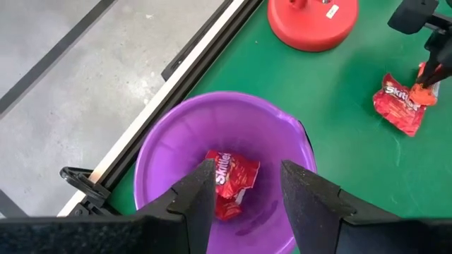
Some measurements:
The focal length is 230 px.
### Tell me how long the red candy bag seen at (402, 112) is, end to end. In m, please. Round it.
My estimate is 0.08 meters.

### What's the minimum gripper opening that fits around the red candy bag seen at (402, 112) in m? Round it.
About 0.05 meters, judging by the image.

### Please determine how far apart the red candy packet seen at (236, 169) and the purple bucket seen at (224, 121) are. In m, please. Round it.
It's about 0.07 meters.

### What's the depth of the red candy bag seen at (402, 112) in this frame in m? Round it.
Its depth is about 0.35 meters.

